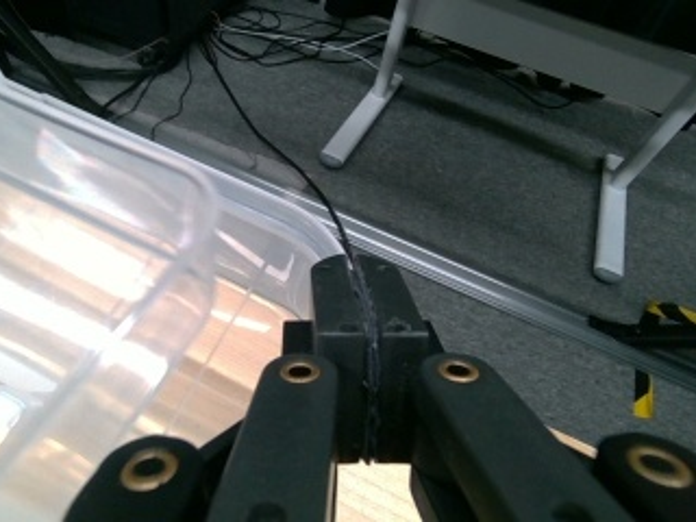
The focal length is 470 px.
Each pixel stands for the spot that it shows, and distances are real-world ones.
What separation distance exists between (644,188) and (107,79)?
1652mm

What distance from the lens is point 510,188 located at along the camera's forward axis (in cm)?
139.0

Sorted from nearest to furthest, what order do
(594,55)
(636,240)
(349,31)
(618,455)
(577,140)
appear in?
1. (618,455)
2. (594,55)
3. (636,240)
4. (577,140)
5. (349,31)

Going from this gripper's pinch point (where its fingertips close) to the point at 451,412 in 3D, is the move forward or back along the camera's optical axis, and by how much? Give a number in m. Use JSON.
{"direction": "back", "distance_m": 0.049}

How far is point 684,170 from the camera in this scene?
158.0cm

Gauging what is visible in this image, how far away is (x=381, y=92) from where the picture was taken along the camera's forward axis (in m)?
1.469

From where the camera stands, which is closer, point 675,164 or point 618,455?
point 618,455

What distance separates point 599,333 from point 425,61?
42.19 inches

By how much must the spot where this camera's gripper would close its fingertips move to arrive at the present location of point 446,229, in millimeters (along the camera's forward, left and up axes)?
(1145, -255, 89)

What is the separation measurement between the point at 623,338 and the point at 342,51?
1.217 meters

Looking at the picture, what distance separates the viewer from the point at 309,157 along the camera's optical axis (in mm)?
1316

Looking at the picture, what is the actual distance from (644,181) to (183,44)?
1.499 meters

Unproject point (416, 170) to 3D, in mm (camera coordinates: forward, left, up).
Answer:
(1362, -191, 256)

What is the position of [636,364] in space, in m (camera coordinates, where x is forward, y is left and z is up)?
(1.117, -0.649, -0.234)

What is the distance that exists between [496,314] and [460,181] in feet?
1.389

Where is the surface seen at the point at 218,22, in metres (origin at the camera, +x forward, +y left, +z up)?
(1.565, 0.439, 0.807)

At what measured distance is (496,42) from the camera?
4.261ft

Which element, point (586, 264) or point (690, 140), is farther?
point (690, 140)

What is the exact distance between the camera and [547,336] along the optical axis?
1124 mm

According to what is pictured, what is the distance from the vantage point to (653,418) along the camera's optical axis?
1.053m

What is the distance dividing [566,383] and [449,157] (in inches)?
27.40

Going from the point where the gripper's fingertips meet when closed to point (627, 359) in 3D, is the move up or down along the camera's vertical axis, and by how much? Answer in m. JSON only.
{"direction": "down", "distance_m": 0.218}

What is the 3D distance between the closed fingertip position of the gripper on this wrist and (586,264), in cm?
131.5

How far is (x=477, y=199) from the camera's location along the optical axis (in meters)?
1.340

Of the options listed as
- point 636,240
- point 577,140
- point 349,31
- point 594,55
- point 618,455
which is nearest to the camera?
point 618,455

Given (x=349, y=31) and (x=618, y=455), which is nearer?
(x=618, y=455)

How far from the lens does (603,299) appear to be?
1.216m
